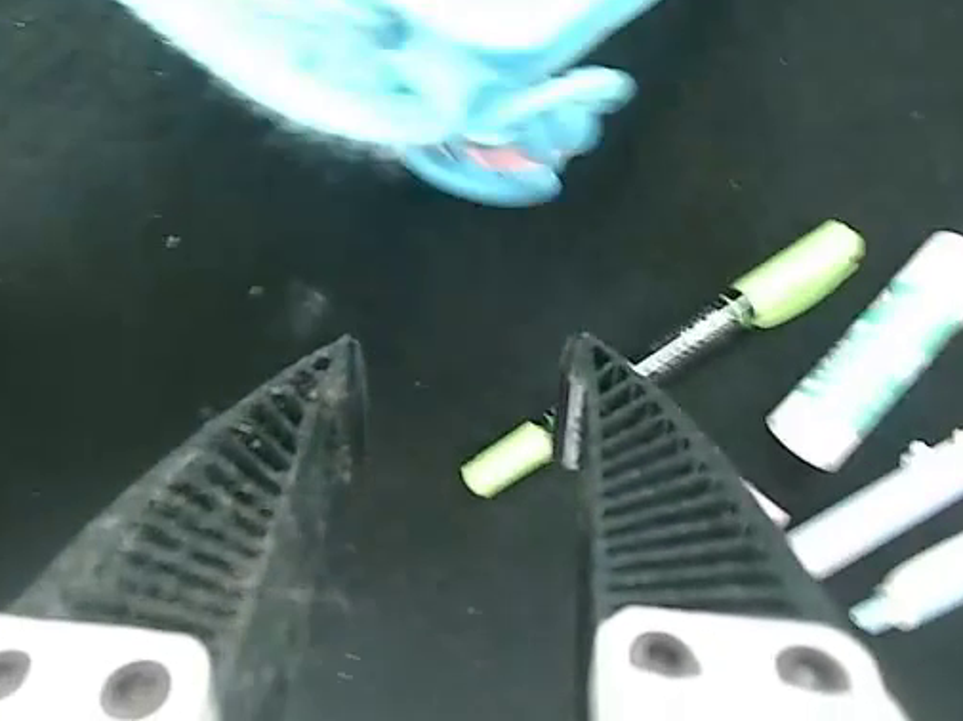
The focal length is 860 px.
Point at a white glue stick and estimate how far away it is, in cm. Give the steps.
Position in the image: (946, 281)
Endpoints: (854, 320), (917, 376)
Span in pixels = √((917 - 854)² + (376 - 320)²) = 84 px
Physical span ≈ 2.7 cm
Distance = focal length · physical span / span in pixels = 860 · 2.7 / 84 = 27.6 cm
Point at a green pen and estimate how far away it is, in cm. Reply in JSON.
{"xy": [811, 267], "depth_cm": 27.6}
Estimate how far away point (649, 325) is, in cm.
27.1
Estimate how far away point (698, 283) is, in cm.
27.4
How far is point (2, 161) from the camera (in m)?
0.248
